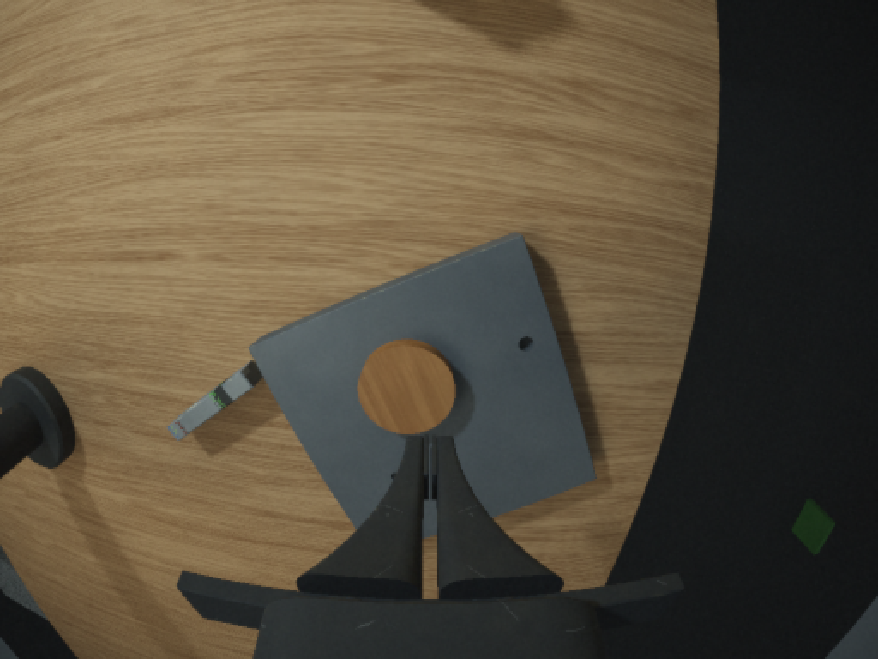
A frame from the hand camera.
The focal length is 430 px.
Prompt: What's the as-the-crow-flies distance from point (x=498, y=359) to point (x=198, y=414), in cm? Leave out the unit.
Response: 18.5

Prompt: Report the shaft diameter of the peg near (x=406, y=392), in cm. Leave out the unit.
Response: 5.1

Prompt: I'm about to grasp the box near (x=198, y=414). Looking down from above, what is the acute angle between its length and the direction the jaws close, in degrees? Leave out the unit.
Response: 34

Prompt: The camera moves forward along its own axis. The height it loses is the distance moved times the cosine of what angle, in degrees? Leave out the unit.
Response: 17

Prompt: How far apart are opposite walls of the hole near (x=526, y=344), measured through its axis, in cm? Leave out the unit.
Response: 0.8

